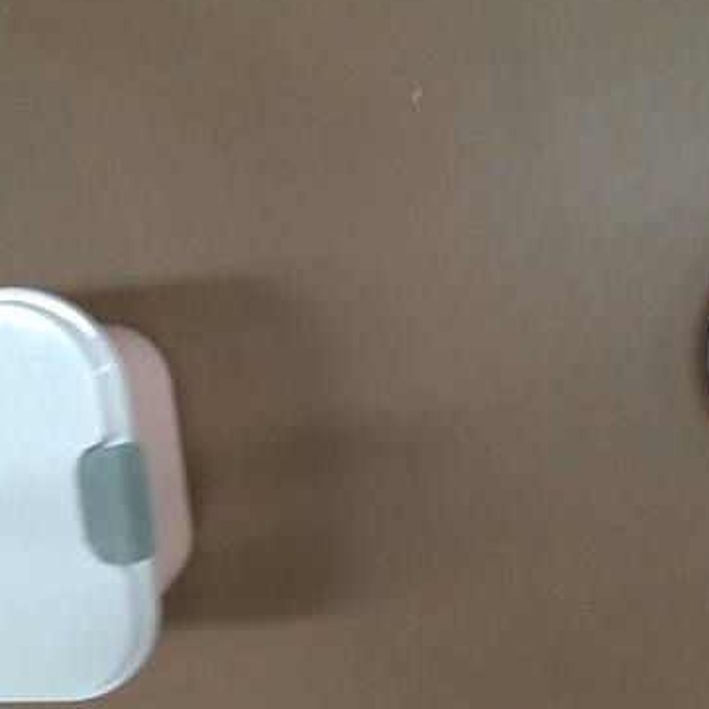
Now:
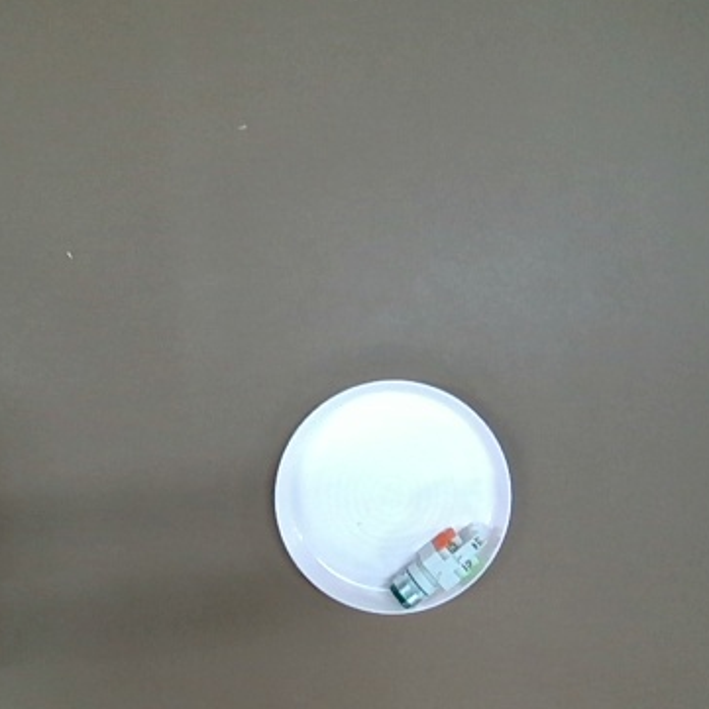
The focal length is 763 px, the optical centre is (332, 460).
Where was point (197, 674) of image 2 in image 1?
[611, 589]
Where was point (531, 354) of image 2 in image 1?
out of view
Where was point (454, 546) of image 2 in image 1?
out of view
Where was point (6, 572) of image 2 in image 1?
[373, 491]
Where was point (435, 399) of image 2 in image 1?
out of view
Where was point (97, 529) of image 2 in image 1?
[477, 428]
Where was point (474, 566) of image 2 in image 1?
out of view
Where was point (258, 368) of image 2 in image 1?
[670, 200]
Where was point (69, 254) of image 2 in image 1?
[417, 96]
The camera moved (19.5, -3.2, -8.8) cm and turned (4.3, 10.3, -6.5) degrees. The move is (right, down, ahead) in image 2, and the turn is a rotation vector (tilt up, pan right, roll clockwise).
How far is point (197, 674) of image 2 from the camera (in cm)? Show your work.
In image 1: (611, 589)
Lens distortion: small
With the camera's turn undone = (611, 589) rotated by (-4.3, -10.3, 6.5) degrees = (448, 664)
Disparity in x = 448 - 197 = 251 px
Pixels from centre = 448 - 332 = 116 px
Depth = (focal length × move right - pixels from centre × move ahead) / disparity = (763 × 19.5 - 116 × (-8.8)) / 251 = (14878.5 - (-1020.8)) / 251 = 15899.3 / 251 = 63.3 cm
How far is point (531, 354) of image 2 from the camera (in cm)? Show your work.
In image 1: out of view, so can't triangulate
Depth ≈ 59.4 cm
